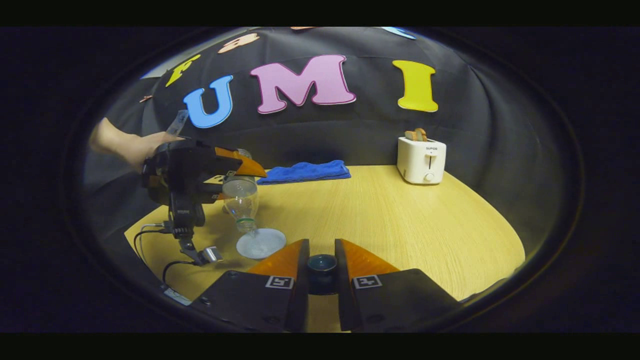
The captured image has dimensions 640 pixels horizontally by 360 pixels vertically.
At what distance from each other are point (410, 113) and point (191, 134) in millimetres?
1112

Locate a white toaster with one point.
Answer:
[421, 160]

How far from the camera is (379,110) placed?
1.687 feet

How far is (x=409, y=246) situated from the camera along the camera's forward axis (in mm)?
242

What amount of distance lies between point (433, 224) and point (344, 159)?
18.97 inches

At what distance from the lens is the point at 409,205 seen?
1.218 ft

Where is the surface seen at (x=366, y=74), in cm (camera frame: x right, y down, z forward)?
(16.5, -45.0, 43.1)

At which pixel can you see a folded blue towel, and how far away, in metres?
[305, 171], 0.643 metres

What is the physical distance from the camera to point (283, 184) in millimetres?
595

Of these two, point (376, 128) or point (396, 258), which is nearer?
point (396, 258)

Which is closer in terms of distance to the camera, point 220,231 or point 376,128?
point 220,231

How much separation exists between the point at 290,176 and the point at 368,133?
362 millimetres

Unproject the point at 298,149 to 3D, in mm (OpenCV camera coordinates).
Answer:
(-97, -170, 677)

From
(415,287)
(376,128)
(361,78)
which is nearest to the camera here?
(415,287)

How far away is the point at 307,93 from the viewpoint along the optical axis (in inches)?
20.01

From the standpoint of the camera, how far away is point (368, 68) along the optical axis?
41.5cm

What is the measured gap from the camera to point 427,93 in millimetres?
420

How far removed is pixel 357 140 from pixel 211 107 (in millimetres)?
709

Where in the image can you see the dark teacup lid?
(321, 263)

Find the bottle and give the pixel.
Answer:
[241,199]

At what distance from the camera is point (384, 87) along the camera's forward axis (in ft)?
1.48
